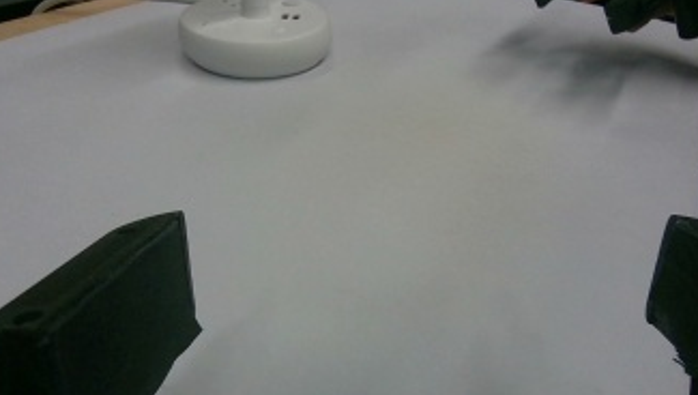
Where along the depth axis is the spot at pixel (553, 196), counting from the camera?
25.5 centimeters
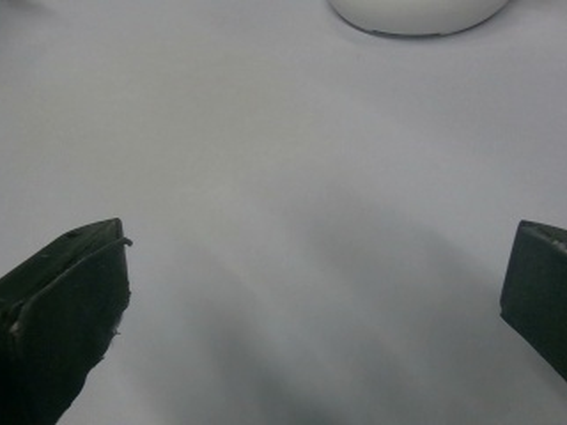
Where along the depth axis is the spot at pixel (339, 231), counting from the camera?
16.1 centimeters
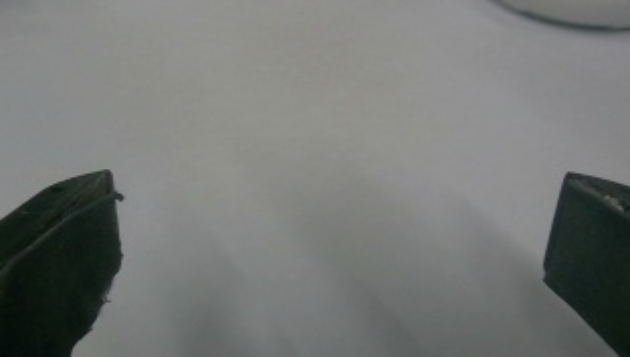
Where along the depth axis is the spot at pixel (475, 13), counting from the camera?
22.9 centimeters
